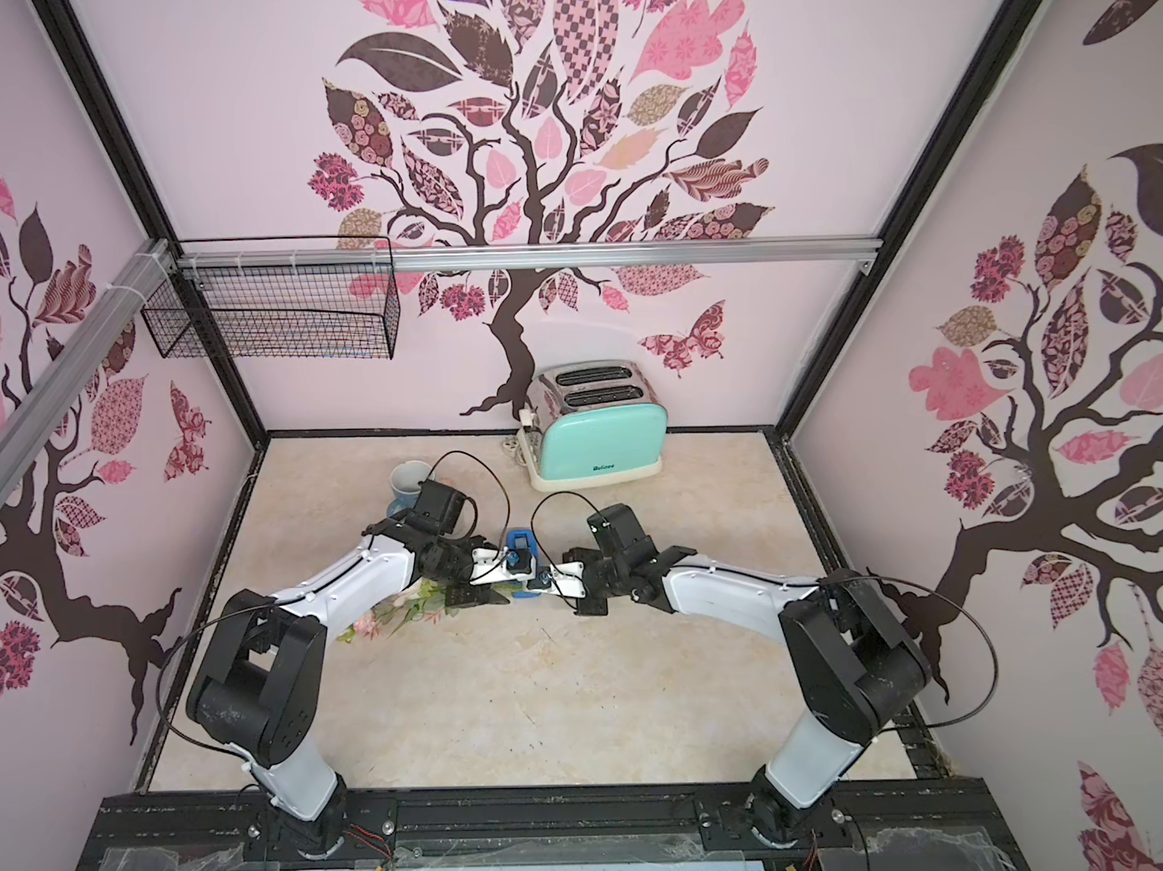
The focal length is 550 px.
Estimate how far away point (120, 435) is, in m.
0.83
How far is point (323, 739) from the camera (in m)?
0.84
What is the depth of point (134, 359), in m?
0.85
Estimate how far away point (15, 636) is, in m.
0.65
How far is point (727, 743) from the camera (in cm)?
82.5
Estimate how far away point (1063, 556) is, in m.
0.67
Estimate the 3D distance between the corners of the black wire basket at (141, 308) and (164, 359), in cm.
7.9
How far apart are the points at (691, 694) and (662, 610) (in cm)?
27.3
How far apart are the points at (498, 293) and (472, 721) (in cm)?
74.2
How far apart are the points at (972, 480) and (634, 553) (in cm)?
50.6
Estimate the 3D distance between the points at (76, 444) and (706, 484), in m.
1.07
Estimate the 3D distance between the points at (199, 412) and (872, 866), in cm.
125.8
